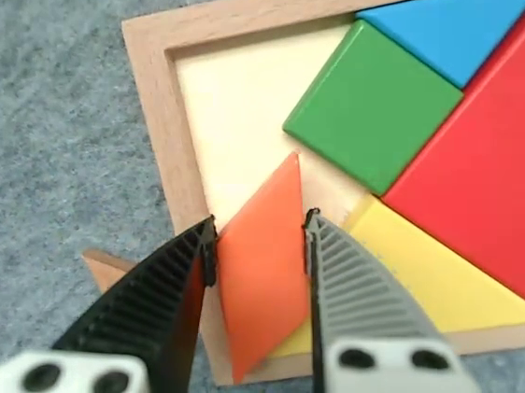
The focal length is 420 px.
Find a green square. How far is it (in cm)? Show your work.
Pixel: (374, 104)
Edges: (333, 163), (411, 55)
Size in pixels = √((411 − 333)² + (163 − 55)²) = 133 px
Real size ≈ 3.5 cm
Distance = focal length × real size ÷ size in pixels = 420 × 3.5 ÷ 133 = 11.1 cm
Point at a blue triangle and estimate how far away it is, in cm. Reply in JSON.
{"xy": [457, 25], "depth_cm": 10.9}
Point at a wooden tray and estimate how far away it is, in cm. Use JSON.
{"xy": [155, 104], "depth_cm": 11.9}
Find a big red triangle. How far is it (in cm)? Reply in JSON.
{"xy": [476, 197], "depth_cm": 12.0}
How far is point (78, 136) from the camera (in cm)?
13.3
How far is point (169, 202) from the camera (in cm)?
12.7
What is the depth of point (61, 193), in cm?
13.9
